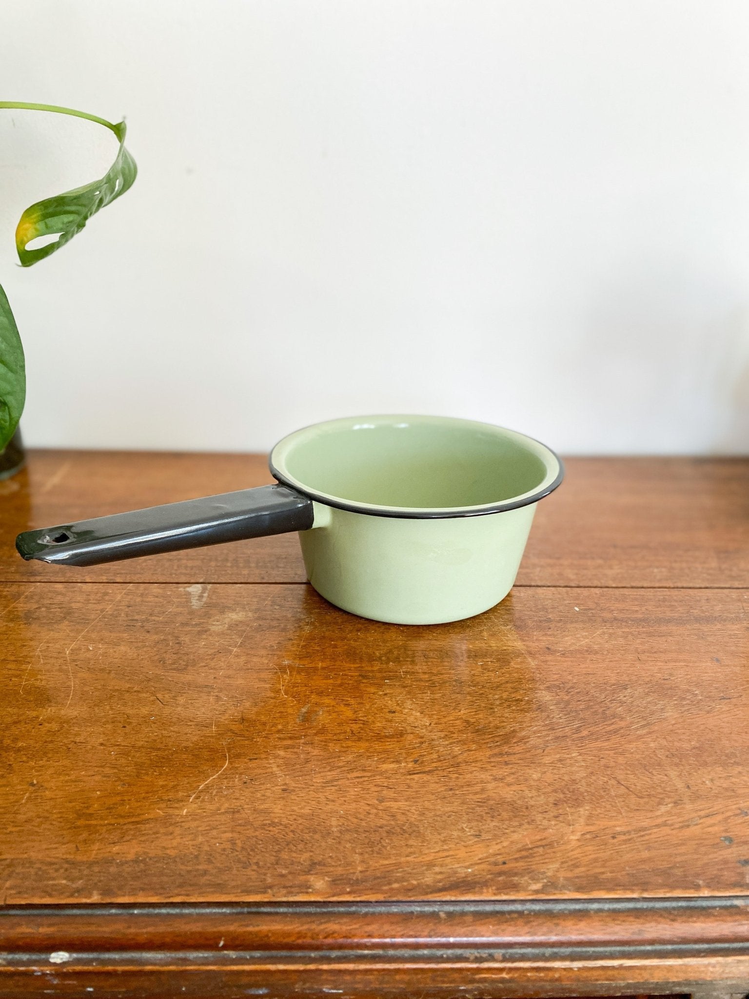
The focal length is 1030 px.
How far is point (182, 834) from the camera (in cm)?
45.2
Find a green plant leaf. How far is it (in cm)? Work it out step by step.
Location: (74, 206)
Opposite edges: (18, 256), (130, 156)
Span in the image = sqrt((130 - 18)**2 + (256 - 156)**2) = 150 px
Real span ~ 8.3 cm
Depth = focal length * real span / span in the image = 1030 * 8.3 / 150 = 57.0 cm
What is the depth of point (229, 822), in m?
0.460
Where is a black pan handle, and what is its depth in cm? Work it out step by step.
Location: (172, 528)
Opposite edges: (18, 549), (312, 506)
Span in the image = sqrt((312 - 18)**2 + (549 - 506)**2) = 297 px
Real span ~ 15.6 cm
Depth = focal length * real span / span in the image = 1030 * 15.6 / 297 = 54.1 cm
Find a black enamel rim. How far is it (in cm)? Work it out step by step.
Location: (423, 511)
Opposite edges: (282, 484), (561, 482)
Span in the image = sqrt((561 - 282)**2 + (484 - 482)**2) = 279 px
Real span ~ 14.9 cm
Depth = focal length * real span / span in the image = 1030 * 14.9 / 279 = 55.0 cm
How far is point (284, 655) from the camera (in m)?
0.574
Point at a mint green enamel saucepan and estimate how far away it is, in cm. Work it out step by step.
Location: (360, 515)
Opposite edges: (20, 535), (555, 488)
Span in the image = sqrt((555 - 20)**2 + (535 - 488)**2) = 537 px
Real span ~ 30.5 cm
Depth = focal length * real span / span in the image = 1030 * 30.5 / 537 = 58.5 cm
